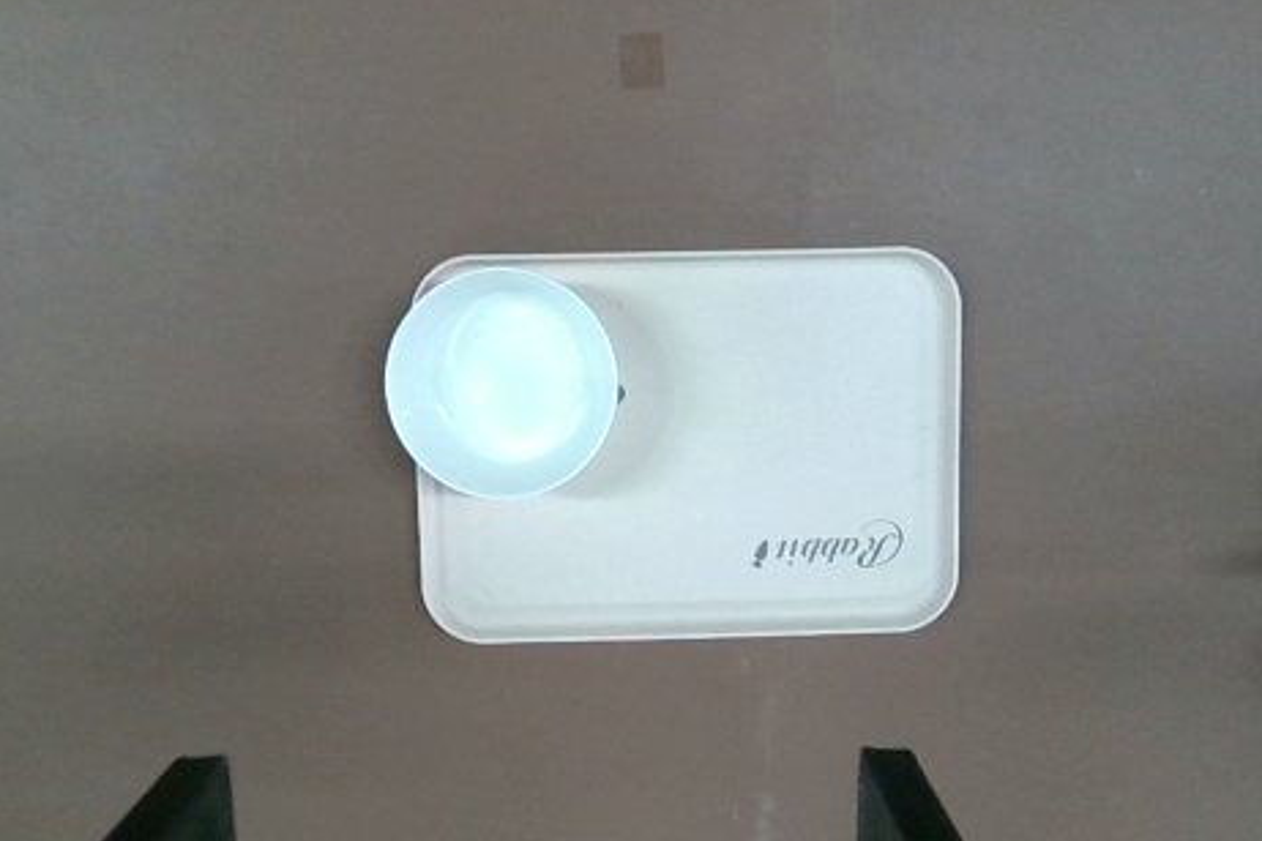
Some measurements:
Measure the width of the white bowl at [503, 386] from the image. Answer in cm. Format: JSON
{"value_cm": 12}
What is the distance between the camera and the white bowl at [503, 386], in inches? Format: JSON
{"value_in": 23}
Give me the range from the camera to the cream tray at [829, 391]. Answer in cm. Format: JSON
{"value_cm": 60}
